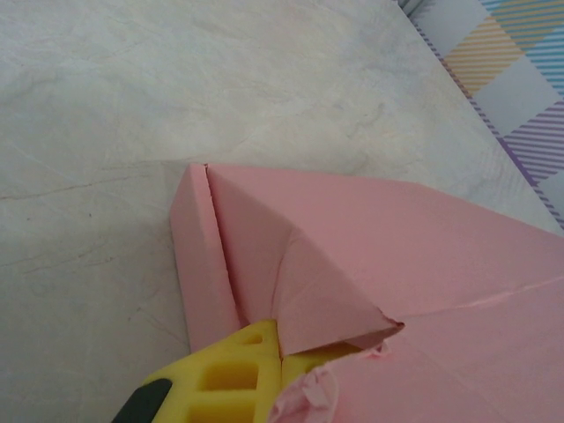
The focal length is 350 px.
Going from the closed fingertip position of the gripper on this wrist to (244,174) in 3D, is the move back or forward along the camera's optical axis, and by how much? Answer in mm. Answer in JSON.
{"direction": "forward", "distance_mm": 40}

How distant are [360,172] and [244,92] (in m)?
0.104

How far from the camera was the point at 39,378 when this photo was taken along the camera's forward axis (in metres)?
0.111

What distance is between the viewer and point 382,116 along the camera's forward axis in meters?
0.332

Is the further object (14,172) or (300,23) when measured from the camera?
(300,23)

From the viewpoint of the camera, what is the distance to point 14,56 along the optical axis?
16.5cm

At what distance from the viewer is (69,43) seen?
18.5 centimetres

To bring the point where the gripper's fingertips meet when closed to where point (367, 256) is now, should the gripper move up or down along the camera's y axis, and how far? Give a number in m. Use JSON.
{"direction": "up", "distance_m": 0.024}

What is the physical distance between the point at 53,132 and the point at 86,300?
8.0 cm

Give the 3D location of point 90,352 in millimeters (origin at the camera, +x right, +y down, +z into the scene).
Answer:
(-66, 49, 122)

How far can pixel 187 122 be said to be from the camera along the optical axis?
7.86 inches

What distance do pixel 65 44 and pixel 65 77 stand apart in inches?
1.00

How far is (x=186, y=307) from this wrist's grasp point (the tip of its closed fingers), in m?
0.060

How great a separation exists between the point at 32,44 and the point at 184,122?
82 millimetres

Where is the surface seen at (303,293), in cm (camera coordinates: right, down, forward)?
(0.6, 1.9, 8.3)

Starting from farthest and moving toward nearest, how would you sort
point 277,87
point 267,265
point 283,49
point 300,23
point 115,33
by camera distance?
point 300,23 → point 283,49 → point 277,87 → point 115,33 → point 267,265

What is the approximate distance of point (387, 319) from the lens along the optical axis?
6.6 centimetres

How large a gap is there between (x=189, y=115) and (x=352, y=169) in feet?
0.412

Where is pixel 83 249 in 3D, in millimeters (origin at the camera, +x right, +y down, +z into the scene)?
(-77, 15, 137)

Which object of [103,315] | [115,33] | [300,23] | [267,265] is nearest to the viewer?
[267,265]

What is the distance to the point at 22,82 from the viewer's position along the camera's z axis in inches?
6.30

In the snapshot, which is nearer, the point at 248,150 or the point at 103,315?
the point at 103,315

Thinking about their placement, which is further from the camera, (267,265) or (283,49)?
(283,49)

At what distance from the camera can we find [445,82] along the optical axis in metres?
0.489

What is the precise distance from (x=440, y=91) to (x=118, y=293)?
1.537 feet

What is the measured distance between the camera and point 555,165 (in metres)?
0.494

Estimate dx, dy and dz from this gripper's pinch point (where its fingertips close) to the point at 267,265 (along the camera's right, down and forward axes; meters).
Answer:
(-0.004, -0.020, 0.010)
